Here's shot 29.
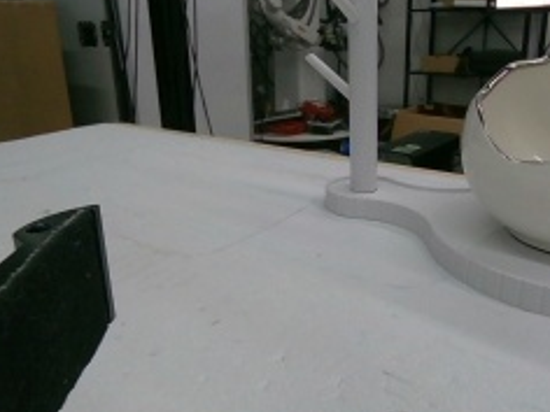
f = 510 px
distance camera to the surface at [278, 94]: 3.32 meters
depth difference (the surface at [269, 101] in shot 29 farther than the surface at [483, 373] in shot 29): 3.07 meters
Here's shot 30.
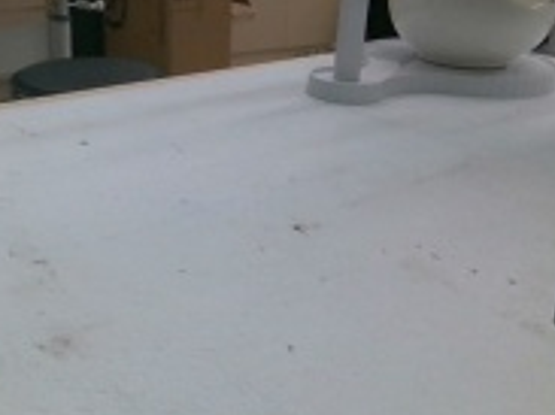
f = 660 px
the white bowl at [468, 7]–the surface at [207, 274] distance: 0.37 meters
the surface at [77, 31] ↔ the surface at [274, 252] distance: 2.16 meters
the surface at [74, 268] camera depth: 0.26 meters
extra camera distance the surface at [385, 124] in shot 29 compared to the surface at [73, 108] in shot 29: 0.55 meters
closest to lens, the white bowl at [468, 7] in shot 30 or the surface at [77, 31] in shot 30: The white bowl at [468, 7] in shot 30
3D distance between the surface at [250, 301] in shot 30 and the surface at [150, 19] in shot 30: 2.26 meters
